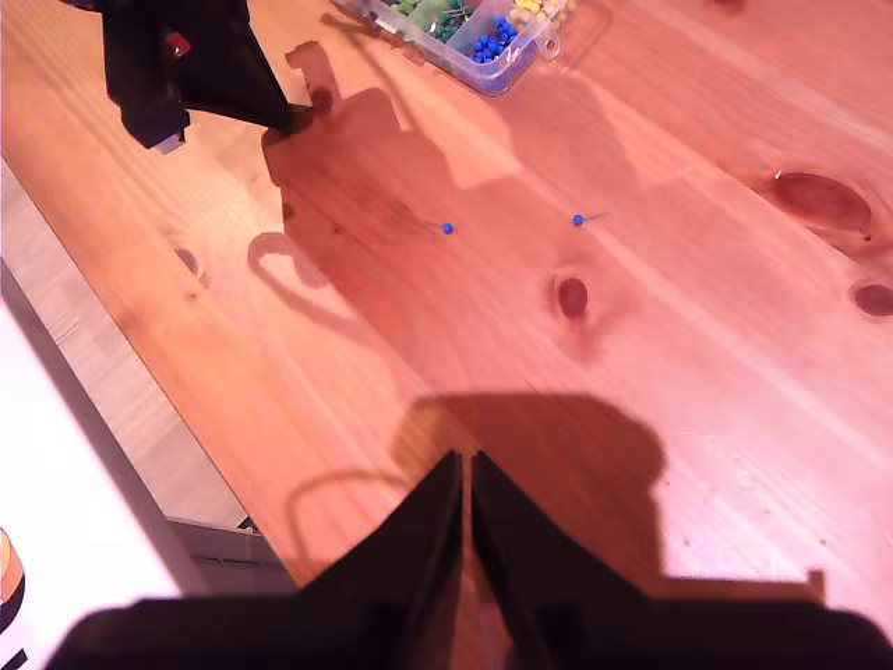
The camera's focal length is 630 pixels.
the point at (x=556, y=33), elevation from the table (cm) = 0.0
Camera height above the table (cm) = 23.0
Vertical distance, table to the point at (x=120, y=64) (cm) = 9.5
